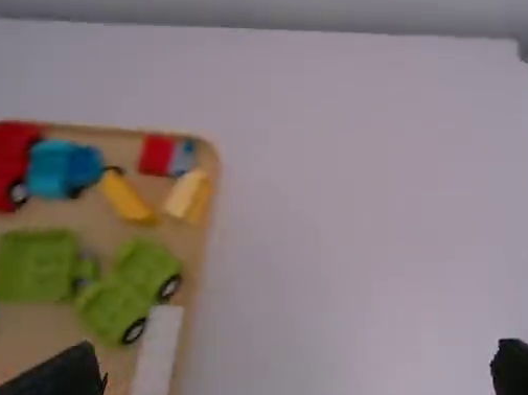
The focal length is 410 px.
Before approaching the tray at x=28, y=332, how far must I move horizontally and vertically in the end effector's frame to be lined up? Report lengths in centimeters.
left by 25.0 cm and down by 19.1 cm

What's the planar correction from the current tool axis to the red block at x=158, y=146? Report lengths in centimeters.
left by 13.7 cm and down by 4.3 cm

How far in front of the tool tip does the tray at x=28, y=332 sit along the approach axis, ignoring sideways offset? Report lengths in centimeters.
22.0 cm

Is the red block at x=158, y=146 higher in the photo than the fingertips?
yes

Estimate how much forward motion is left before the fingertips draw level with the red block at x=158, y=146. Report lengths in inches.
12.7 in

